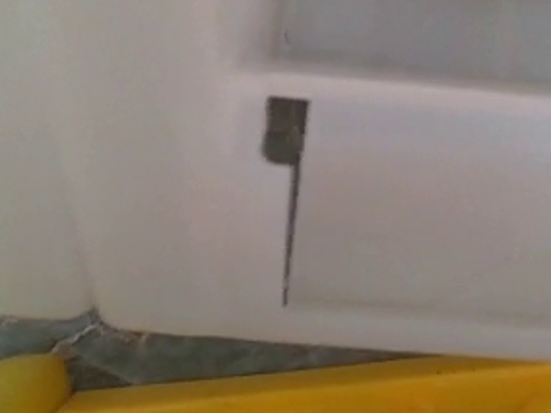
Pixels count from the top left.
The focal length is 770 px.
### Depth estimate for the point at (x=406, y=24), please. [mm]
91 millimeters or so.

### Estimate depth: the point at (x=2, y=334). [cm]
The camera is 9.8 centimeters from the point at (x=2, y=334).

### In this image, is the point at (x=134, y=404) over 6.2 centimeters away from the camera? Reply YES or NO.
YES.

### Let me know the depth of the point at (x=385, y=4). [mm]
It's roughly 91 millimeters from the lens.

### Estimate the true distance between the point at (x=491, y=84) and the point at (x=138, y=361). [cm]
~5.5 centimeters

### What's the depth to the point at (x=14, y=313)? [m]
Estimated at 0.066 meters.

